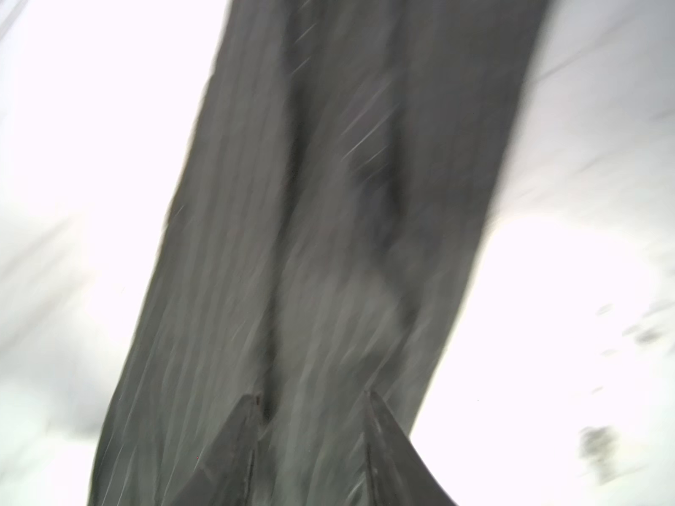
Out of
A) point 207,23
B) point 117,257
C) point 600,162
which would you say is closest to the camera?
point 600,162

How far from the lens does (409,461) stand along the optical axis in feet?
0.222

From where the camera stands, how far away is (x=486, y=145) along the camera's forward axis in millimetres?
178

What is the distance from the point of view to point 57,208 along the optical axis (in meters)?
0.257

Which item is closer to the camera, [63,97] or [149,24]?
[149,24]

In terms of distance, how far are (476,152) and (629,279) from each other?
9.9cm

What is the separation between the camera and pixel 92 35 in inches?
9.54

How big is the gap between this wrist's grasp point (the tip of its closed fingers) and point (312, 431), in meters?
0.108

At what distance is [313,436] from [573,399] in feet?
0.491

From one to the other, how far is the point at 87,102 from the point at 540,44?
363 millimetres

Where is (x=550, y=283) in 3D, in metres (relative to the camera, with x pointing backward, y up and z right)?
(-0.175, -0.016, 0.118)

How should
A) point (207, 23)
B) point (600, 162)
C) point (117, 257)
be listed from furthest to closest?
point (117, 257) > point (207, 23) > point (600, 162)

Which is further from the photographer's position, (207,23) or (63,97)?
(63,97)

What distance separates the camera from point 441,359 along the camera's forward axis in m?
0.187

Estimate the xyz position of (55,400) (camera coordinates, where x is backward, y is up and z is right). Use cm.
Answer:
(-26.5, -14.2, -29.0)

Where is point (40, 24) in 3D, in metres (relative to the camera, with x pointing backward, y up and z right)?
(-0.257, 0.223, -0.309)

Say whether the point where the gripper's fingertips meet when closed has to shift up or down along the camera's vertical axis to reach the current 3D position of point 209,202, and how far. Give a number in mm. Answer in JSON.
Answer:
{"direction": "up", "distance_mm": 83}

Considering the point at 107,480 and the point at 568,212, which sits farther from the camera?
the point at 107,480

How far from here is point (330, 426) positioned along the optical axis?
183 millimetres

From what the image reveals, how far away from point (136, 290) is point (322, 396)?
187 millimetres

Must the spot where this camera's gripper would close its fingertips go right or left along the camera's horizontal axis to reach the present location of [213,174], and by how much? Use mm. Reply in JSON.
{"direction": "left", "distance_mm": 80}

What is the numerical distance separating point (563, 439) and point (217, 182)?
0.258 m

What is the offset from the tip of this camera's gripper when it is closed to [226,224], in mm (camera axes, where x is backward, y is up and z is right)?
(-100, 67, -68)

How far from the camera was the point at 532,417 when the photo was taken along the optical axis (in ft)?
0.586

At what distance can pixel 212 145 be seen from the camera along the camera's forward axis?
0.653 feet

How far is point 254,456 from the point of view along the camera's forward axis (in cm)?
8.5

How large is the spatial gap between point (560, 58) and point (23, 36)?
48.2cm
